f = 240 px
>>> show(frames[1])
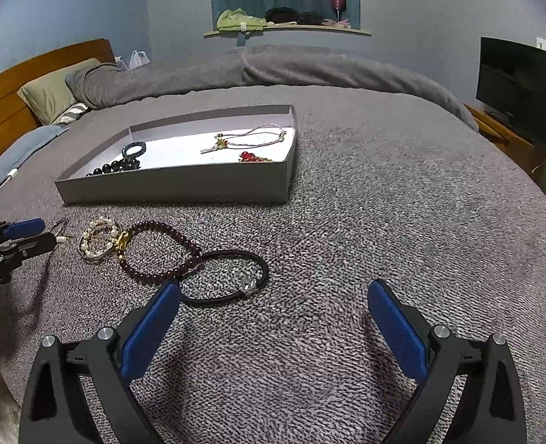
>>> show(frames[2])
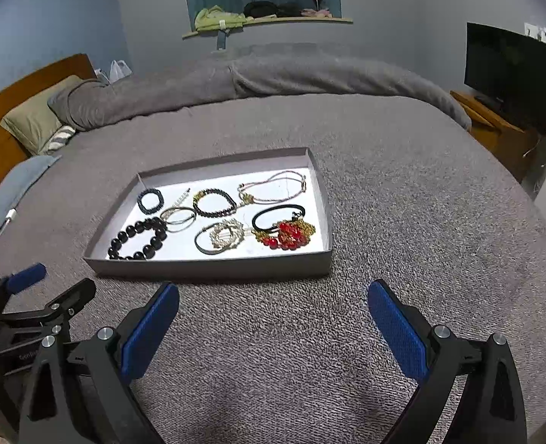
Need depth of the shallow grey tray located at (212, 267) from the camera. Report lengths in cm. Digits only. 20.8
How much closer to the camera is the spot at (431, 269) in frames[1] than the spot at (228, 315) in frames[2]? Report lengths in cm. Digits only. 6.6
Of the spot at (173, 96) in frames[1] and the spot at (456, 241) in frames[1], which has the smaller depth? spot at (456, 241) in frames[1]
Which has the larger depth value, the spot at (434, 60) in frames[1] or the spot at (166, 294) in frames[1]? spot at (434, 60) in frames[1]
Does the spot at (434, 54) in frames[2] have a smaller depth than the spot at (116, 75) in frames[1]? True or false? false
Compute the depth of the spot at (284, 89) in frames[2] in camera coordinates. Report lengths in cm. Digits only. 65.9
